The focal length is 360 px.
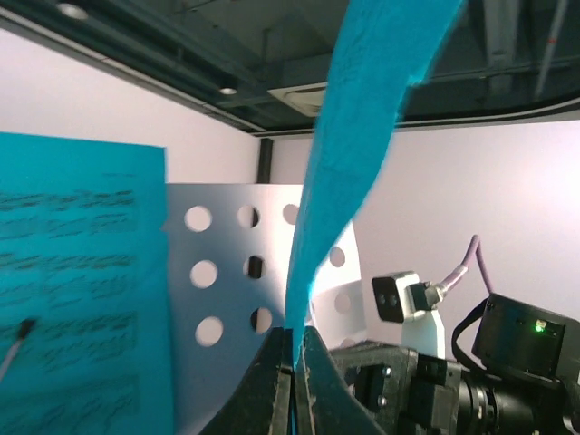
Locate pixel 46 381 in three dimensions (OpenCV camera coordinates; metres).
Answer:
(-0.139, 0.095, 0.203)

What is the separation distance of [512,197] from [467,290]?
0.626 feet

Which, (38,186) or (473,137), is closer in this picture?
(38,186)

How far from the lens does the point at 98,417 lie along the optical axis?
21.3 cm

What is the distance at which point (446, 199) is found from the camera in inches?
27.47

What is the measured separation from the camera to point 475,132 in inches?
26.72

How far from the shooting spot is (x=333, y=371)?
6.6cm

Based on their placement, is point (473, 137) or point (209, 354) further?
point (473, 137)

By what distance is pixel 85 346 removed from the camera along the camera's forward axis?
0.217m

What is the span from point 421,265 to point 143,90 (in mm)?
606

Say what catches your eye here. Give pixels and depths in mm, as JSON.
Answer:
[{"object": "tray", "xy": [227, 245], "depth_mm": 275}]

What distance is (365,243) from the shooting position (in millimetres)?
778

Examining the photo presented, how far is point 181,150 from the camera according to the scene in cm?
66.4

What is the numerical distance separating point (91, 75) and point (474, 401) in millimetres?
588

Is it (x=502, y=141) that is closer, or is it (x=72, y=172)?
(x=72, y=172)

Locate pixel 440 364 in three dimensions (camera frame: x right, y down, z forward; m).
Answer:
(0.110, 0.104, 0.251)

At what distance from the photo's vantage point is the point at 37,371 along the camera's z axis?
20.2cm

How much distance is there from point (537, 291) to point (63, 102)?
0.802 m
